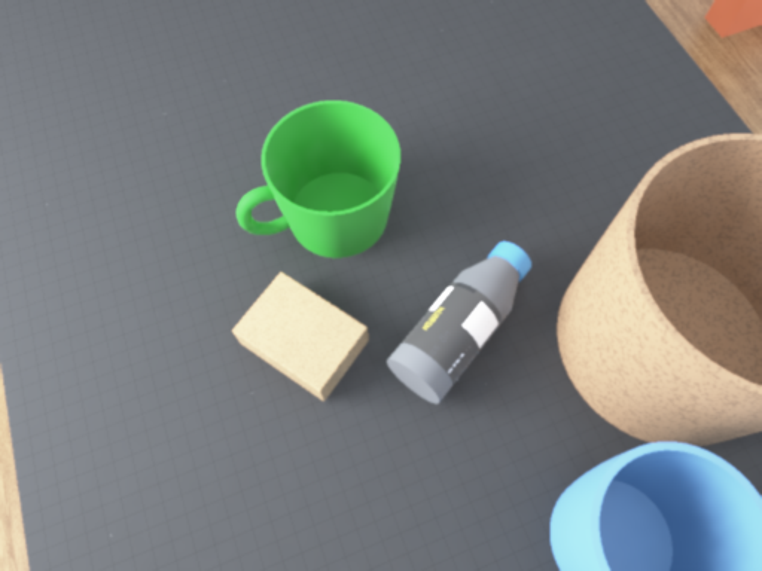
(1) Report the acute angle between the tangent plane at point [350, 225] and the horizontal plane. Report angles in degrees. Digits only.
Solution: 85
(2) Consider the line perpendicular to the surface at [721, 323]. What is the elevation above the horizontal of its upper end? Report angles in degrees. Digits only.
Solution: 90
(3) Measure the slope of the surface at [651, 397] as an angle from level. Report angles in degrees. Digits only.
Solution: 89
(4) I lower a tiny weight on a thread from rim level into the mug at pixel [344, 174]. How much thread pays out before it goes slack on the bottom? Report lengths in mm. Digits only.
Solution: 77
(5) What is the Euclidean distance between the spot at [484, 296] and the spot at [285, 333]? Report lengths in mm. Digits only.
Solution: 141
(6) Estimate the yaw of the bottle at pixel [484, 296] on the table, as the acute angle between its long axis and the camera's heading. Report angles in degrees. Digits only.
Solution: 39
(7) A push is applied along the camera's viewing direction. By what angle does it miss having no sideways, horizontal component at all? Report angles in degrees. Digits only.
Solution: 24
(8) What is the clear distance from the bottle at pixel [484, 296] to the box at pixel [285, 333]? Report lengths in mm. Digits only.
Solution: 24
